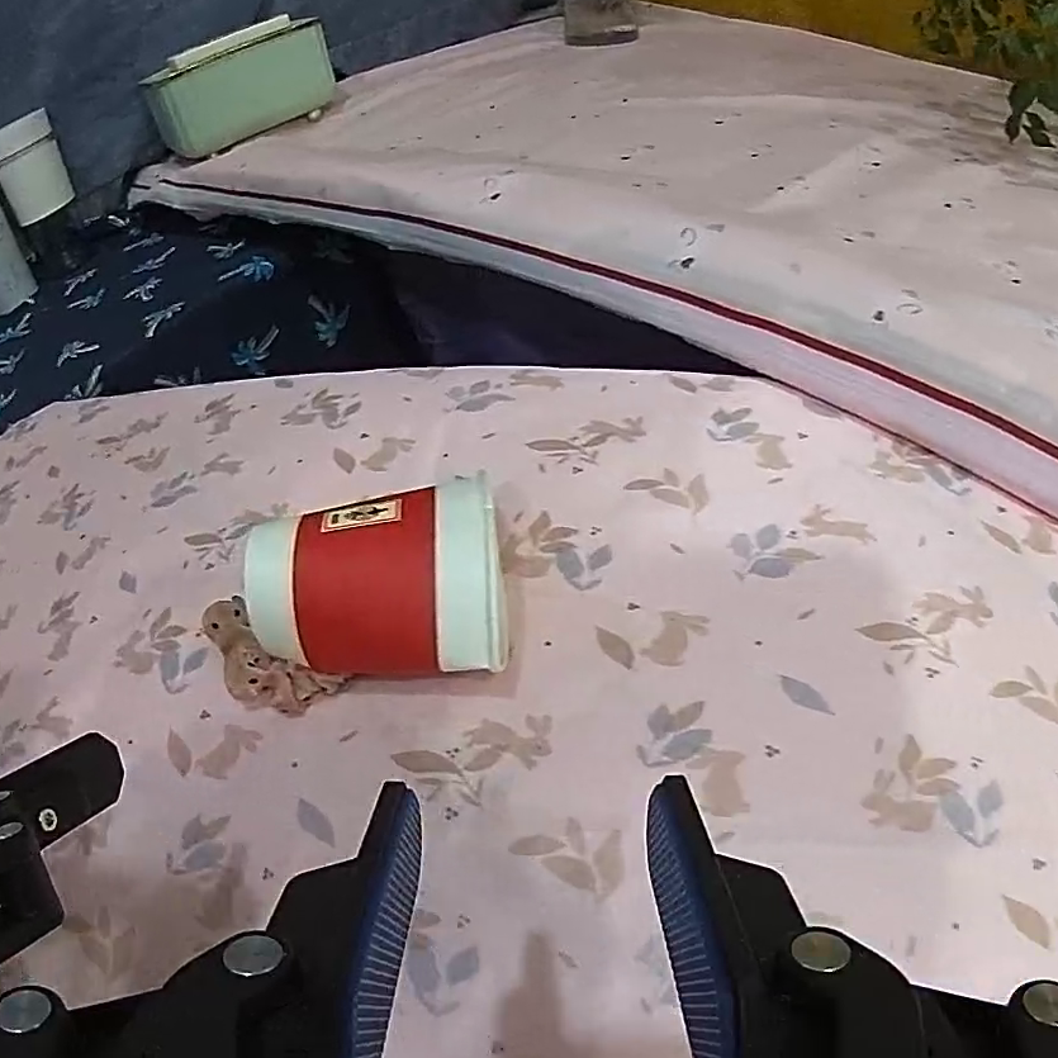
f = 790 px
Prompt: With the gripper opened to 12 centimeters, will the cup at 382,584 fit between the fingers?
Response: yep

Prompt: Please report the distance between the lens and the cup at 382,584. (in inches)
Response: 10 inches

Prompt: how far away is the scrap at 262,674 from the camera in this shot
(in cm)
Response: 27 centimeters

